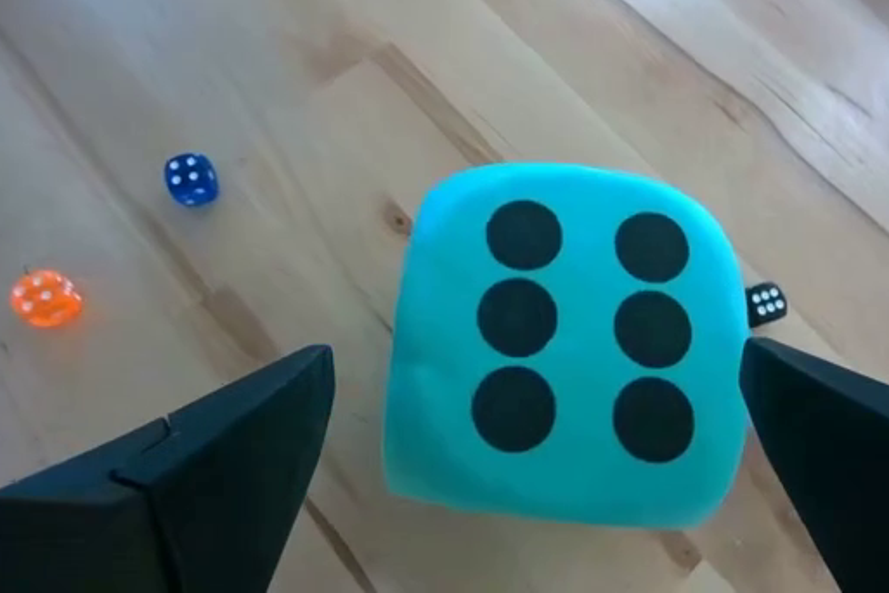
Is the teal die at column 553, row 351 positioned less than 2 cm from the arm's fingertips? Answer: yes
